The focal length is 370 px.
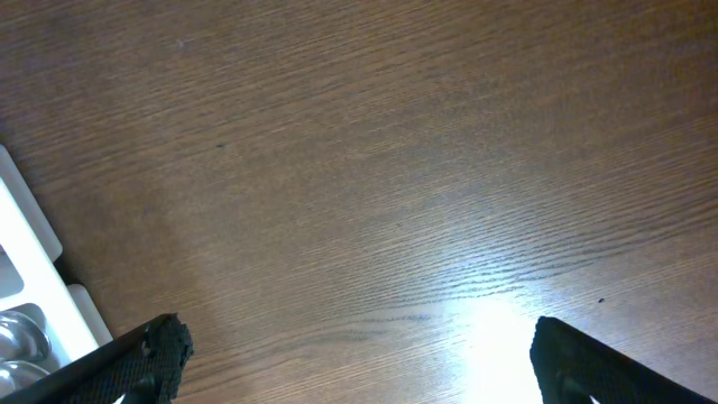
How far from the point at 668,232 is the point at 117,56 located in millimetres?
414

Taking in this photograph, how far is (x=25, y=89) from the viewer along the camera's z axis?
22.7 cm

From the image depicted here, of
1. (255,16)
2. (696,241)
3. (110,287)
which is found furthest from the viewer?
(696,241)

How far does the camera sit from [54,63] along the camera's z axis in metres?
0.225

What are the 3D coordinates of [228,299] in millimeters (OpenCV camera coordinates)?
(-94, 72, 267)

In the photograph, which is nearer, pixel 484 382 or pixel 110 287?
pixel 110 287

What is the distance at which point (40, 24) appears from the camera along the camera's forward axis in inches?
8.66

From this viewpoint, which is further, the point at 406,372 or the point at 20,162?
the point at 406,372

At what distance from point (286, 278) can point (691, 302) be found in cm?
32.9

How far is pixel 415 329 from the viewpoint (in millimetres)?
283

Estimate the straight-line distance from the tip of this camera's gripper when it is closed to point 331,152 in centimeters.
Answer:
16.9

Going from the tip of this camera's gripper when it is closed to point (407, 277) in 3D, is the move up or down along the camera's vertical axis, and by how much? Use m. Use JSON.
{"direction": "down", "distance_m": 0.023}

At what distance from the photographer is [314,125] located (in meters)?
0.244

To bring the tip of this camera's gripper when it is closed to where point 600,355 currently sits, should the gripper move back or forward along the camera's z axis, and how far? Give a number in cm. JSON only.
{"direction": "back", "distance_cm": 2.4}

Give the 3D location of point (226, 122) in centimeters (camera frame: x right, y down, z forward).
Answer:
(-8.6, -5.1, 24.0)

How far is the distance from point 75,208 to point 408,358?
0.265 meters

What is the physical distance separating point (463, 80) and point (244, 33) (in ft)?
0.481

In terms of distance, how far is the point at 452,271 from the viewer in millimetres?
275

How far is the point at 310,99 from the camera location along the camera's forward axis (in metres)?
0.241

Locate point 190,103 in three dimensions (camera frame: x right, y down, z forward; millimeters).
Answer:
(-108, -63, 236)

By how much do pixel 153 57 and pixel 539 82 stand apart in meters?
0.255

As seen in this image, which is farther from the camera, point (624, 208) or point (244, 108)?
point (624, 208)

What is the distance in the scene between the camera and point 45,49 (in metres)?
0.223

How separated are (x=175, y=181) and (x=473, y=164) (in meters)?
0.207

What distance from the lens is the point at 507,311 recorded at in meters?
0.286

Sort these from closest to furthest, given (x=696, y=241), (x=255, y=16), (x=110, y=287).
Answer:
(x=255, y=16), (x=110, y=287), (x=696, y=241)

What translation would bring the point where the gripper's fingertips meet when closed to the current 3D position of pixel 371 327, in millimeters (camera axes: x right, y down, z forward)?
(13, 63, 185)
